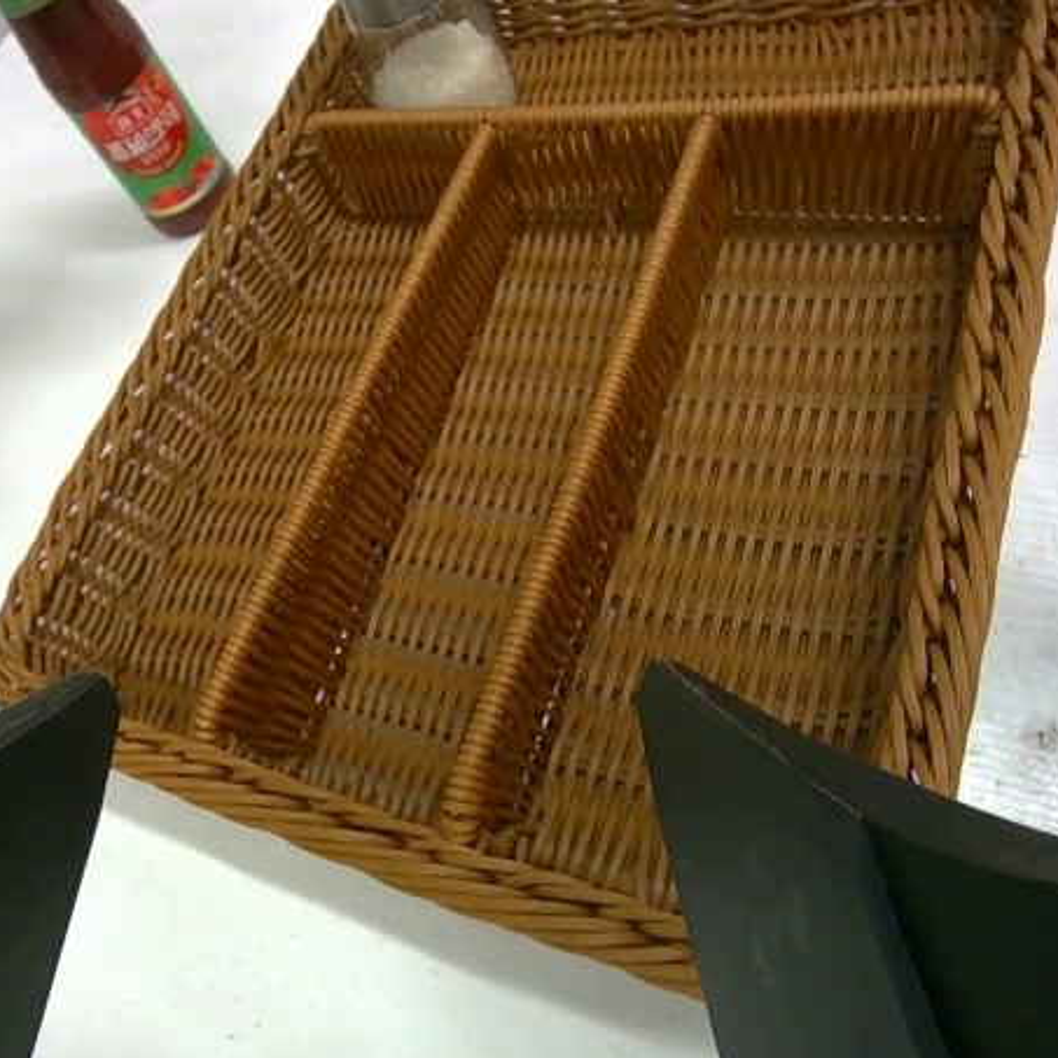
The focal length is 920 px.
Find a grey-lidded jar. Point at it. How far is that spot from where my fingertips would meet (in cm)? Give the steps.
Where the fingertips would meet: pixel (374, 688), depth ≈ 14.9 cm
Grey-lidded jar: pixel (426, 52), depth ≈ 36.5 cm
Ahead = object depth − fingertip depth = 36.5 − 14.9 = 21.6 cm
Right of the fingertips ≈ 1.3 cm
Down from the fingertips ≈ -22.6 cm
Total distance = √(ahead² + right² + down²) = √(21.6² + 1.3² + (-22.6)²) = 31.3 cm
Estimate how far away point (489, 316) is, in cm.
37.4
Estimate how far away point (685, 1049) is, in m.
0.25
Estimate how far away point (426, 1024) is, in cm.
27.4
